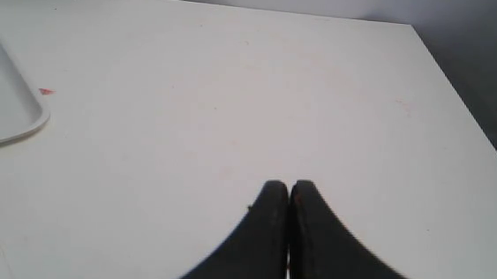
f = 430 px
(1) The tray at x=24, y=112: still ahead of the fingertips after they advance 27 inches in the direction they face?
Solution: No.
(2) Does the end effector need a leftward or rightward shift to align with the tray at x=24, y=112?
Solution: Left for the tray at x=24, y=112.
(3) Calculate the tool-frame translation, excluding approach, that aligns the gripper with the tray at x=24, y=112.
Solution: It's 9.4 inches left and 2.7 inches down in the gripper's frame.
